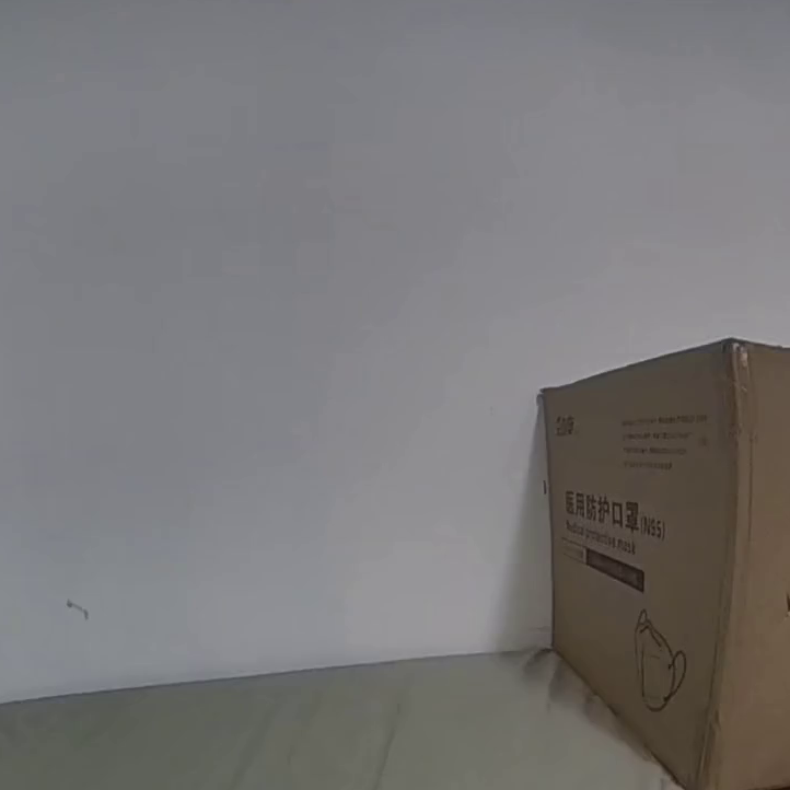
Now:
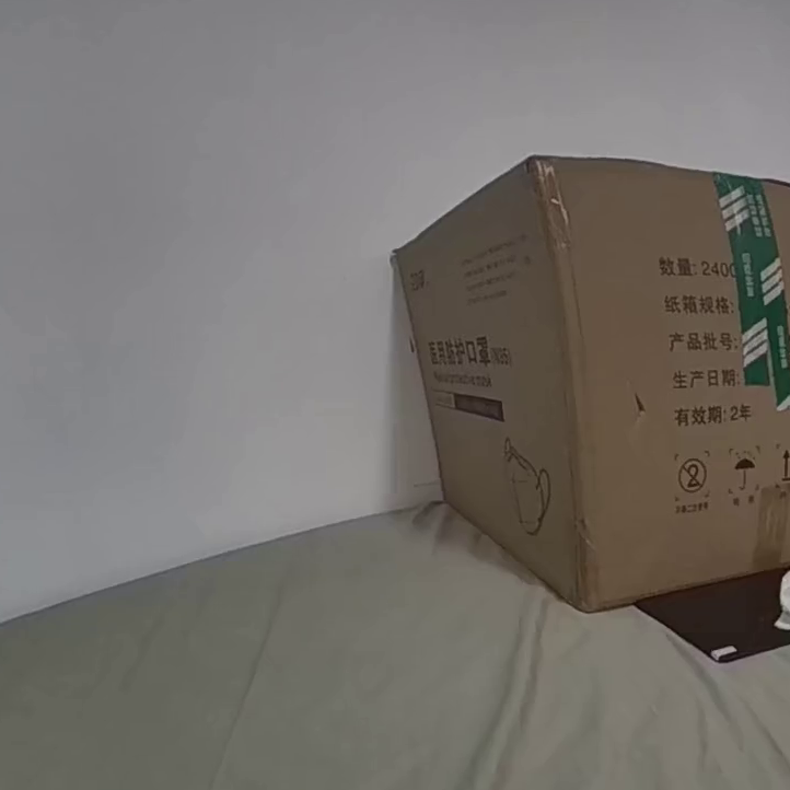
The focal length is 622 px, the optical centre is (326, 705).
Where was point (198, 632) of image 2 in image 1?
[305, 756]
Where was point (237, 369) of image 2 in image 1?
[373, 485]
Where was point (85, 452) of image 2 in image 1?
[207, 539]
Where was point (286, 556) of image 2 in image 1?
[394, 684]
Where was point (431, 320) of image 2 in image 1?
[574, 469]
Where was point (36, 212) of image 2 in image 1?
[196, 285]
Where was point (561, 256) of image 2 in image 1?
[743, 447]
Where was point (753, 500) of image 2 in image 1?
out of view
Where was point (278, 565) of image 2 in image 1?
[387, 693]
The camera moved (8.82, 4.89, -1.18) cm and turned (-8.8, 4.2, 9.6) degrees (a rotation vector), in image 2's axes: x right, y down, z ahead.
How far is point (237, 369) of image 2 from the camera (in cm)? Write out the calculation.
Same point in image 1: (373, 485)
Lens distortion: too large to triangulate
Depth by eye ≈ 102.7 cm
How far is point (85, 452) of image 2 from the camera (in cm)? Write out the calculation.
Same point in image 1: (207, 539)
Lens distortion: too large to triangulate
Depth by eye ≈ 105.8 cm
